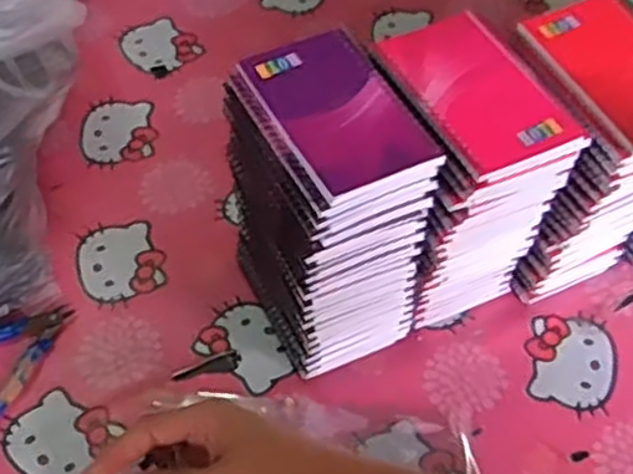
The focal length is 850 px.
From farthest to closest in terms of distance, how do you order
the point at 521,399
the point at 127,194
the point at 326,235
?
the point at 127,194
the point at 521,399
the point at 326,235

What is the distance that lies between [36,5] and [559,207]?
17.11 inches

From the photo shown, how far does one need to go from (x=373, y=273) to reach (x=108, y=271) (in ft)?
0.834

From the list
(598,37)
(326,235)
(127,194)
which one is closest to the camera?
(326,235)

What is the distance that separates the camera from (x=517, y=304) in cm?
73.7

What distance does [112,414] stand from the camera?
0.654 metres

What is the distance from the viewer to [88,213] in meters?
0.777

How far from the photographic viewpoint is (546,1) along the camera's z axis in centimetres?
98.8

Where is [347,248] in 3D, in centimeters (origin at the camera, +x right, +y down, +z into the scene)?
(2.1, 0.8, 56.8)

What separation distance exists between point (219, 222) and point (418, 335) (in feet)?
0.685

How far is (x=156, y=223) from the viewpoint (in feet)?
2.515

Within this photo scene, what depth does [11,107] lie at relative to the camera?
26.76 inches

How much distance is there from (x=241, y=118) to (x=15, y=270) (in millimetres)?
244

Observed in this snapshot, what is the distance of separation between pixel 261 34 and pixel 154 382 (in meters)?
0.432

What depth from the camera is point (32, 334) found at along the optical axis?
2.271 feet

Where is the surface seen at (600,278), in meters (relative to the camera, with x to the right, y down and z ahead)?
(0.255, 0.037, 0.773)

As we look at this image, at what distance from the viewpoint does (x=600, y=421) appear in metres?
0.677

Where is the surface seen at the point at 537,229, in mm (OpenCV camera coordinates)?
(171, -5, 664)

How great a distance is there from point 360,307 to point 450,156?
145 mm

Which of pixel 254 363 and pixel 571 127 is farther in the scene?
pixel 254 363

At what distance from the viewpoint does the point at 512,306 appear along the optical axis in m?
0.735

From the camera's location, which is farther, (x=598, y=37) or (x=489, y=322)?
(x=489, y=322)

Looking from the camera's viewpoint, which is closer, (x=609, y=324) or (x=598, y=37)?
(x=598, y=37)
